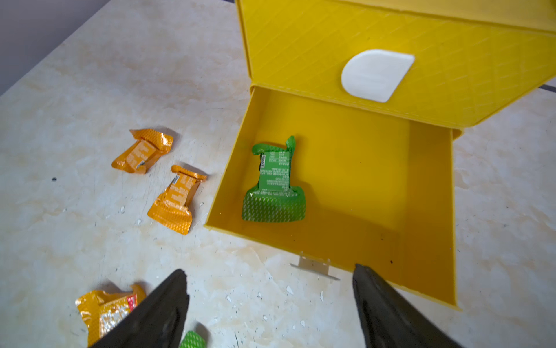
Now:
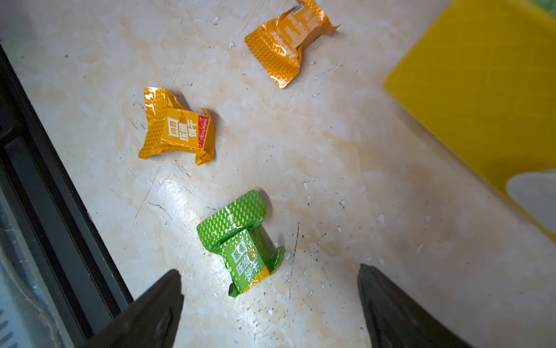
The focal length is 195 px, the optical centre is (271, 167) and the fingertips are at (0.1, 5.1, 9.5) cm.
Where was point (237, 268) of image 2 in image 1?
out of view
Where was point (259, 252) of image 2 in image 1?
out of view
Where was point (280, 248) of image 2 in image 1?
out of view
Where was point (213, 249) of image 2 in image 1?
out of view
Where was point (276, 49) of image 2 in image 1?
[172, 210]
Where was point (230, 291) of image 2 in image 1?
out of view
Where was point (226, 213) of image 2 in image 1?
out of view
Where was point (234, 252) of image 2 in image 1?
out of view
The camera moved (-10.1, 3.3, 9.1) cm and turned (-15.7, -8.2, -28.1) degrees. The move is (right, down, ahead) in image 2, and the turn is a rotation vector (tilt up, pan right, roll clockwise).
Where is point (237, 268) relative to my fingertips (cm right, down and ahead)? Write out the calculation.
In image 1: out of view, so can't triangulate
Estimated depth ≈ 16.9 cm
Right of the camera ≈ -3.0 cm
Down from the camera ≈ 8.1 cm
From the fingertips = (right, down, depth) - fingertips = (-3.0, 8.1, 16.9) - (0.1, 5.1, 9.5) = (-3.1, 3.0, 7.4) cm
Between the fingers? no
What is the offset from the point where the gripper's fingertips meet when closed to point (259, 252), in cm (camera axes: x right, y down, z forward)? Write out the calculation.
In image 1: out of view, so can't triangulate
Estimated depth ≈ 17.0 cm
Right of the camera ≈ -1.0 cm
Down from the camera ≈ 6.8 cm
From the fingertips = (right, down, depth) - fingertips = (-1.0, 6.8, 17.0) - (0.1, 5.1, 9.5) = (-1.1, 1.7, 7.5) cm
Between the fingers? no
